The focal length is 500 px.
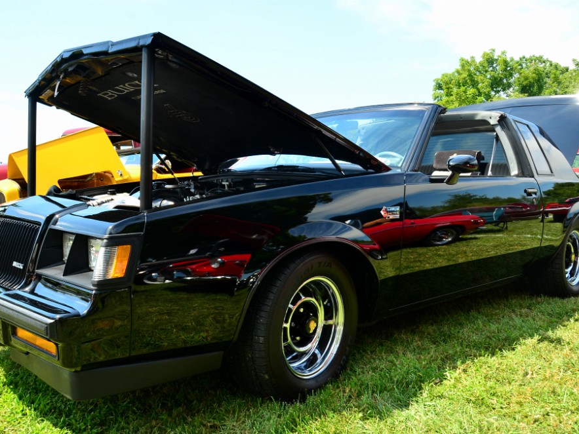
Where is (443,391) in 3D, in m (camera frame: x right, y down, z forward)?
(0.77, 0.87, 2.51)

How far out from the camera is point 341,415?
228 cm

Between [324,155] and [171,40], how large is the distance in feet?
3.67

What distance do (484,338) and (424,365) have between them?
68 cm

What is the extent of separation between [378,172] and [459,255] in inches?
31.1

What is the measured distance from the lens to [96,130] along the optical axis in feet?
19.6

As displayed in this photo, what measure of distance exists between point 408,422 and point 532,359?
3.71ft

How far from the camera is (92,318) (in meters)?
1.81

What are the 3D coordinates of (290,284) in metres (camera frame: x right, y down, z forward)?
(0.00, 0.31, 2.29)

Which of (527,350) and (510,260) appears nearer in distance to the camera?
(527,350)

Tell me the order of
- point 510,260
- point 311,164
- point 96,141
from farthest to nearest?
point 96,141
point 510,260
point 311,164

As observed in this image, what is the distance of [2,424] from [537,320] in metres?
3.46

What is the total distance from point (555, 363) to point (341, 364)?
4.14 feet

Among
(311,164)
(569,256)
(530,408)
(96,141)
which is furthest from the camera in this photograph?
(96,141)

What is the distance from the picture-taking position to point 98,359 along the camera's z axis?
1862 millimetres

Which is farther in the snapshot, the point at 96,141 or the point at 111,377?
the point at 96,141

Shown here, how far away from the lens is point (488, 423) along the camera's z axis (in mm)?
2226

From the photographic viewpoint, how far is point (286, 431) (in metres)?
2.13

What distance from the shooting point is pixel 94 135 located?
5960mm

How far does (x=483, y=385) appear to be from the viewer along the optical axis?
258 centimetres

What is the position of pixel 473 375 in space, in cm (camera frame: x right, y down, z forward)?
(99, 85, 270)

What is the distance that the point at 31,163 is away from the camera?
3.38 meters

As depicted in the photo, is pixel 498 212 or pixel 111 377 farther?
pixel 498 212
